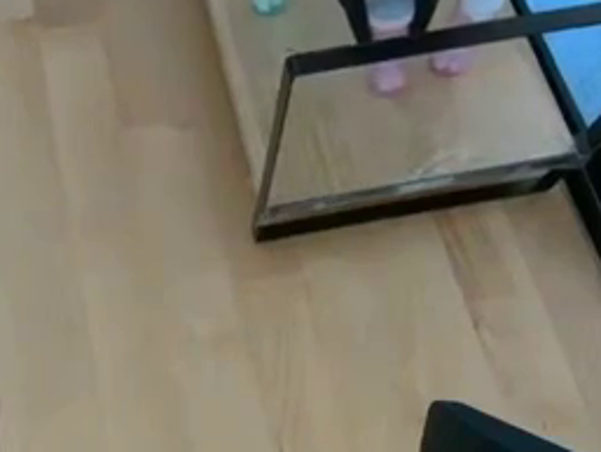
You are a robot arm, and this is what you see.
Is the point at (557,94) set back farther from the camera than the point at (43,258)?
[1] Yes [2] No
1
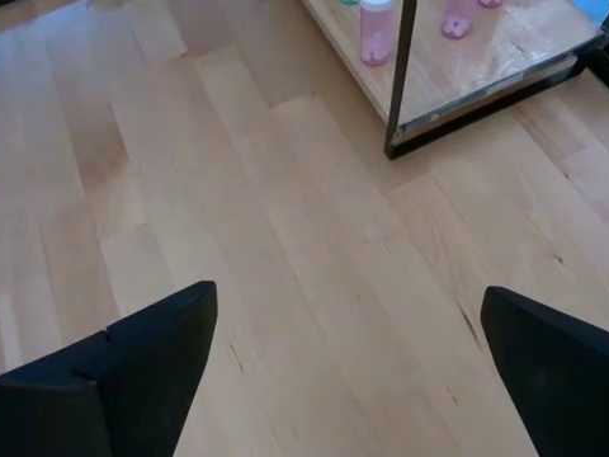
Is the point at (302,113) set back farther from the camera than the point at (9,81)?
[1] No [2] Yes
1
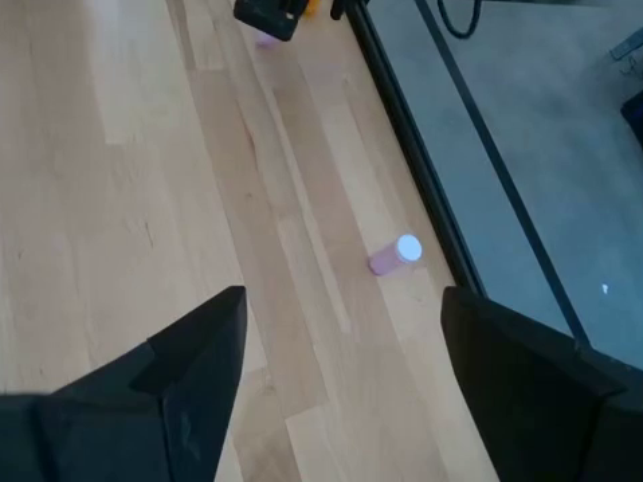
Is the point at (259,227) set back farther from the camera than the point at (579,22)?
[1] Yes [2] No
2
